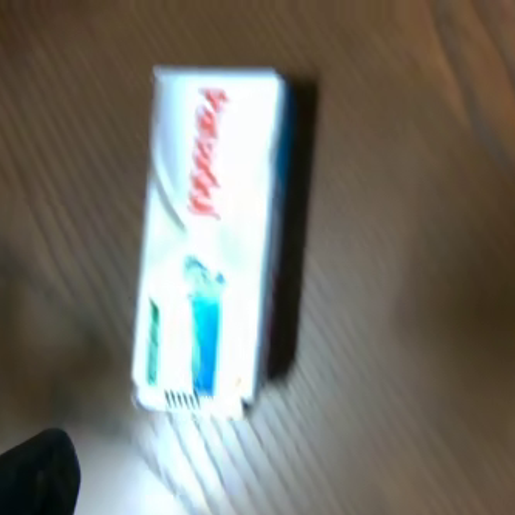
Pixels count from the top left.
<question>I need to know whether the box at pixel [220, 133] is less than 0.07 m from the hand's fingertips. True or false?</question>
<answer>False</answer>
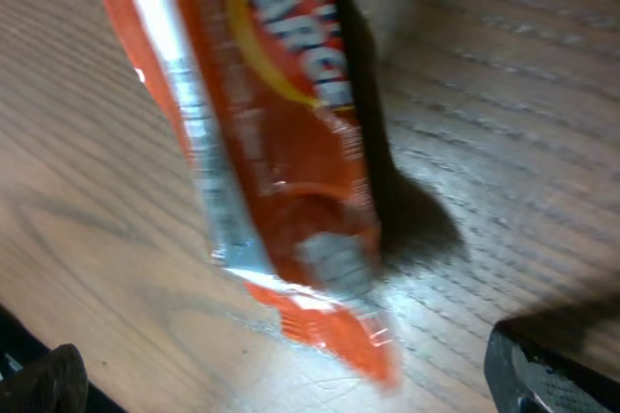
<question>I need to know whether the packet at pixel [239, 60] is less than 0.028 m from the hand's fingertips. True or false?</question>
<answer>False</answer>
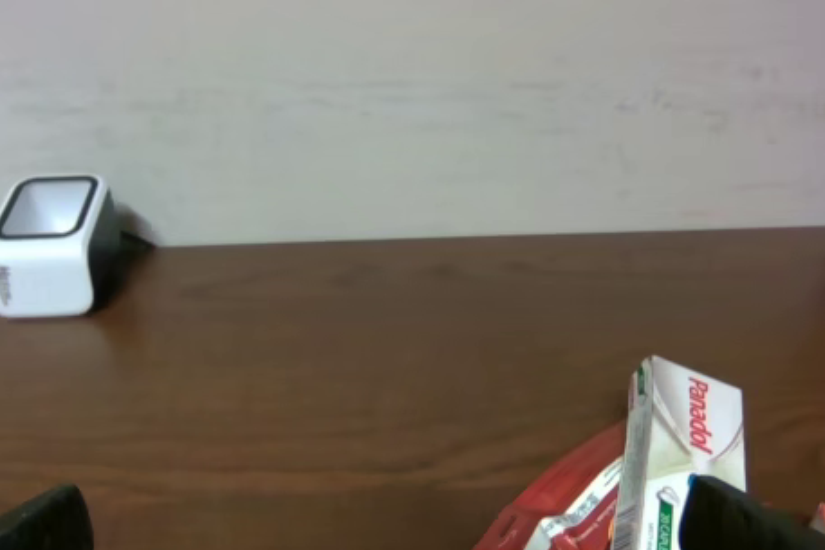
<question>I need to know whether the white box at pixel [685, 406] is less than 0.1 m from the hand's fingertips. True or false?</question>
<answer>False</answer>
